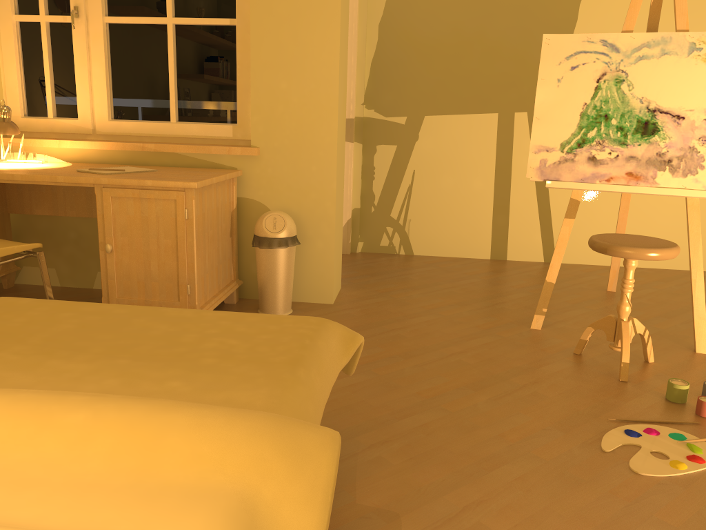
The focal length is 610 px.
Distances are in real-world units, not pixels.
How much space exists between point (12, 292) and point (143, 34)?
5.24 feet

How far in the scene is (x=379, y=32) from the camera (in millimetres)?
4365

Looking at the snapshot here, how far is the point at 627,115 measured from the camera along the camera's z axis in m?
2.88

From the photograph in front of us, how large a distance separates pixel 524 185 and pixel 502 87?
28.3 inches

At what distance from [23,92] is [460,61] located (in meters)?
2.82

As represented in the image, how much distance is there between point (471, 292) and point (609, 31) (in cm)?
211

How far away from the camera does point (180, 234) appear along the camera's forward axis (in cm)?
267

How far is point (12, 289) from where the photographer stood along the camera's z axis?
3.47m

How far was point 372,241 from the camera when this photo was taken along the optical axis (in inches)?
186

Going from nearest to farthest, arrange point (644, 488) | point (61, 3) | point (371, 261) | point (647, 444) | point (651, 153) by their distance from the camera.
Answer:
point (644, 488), point (647, 444), point (651, 153), point (61, 3), point (371, 261)

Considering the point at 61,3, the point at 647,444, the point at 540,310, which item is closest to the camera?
the point at 647,444

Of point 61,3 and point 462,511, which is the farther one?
point 61,3

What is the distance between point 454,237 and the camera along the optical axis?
183 inches

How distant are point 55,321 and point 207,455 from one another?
0.92 m

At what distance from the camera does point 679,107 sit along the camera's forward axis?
9.18 ft

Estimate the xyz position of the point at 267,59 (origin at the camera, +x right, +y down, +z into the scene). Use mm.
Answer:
(-436, -1051, 3132)

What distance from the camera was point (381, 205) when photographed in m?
4.64

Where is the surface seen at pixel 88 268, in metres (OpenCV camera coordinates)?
(-1.52, 0.02, 3.51)

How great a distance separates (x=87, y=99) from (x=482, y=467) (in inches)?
114

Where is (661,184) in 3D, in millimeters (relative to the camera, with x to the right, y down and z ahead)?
(1422, -370, 2818)

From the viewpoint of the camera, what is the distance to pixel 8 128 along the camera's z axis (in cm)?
291

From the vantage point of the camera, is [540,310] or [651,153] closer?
[651,153]
